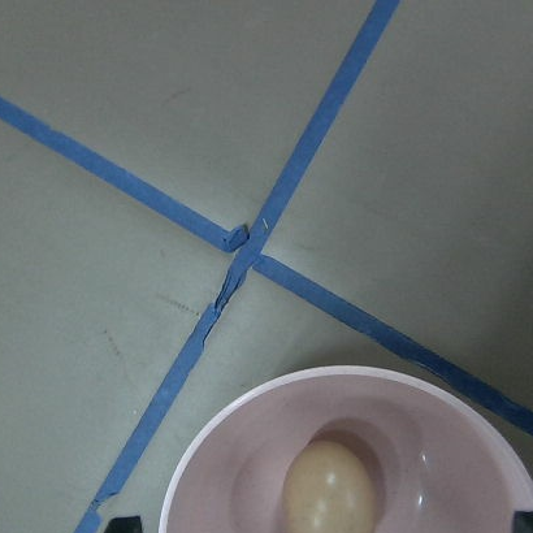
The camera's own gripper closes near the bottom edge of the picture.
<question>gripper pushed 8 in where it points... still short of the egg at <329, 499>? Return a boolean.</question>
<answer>False</answer>
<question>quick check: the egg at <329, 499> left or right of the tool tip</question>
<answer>Right</answer>
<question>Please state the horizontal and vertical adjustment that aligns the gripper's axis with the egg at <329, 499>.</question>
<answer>0.4 in to the right; 1.2 in down</answer>
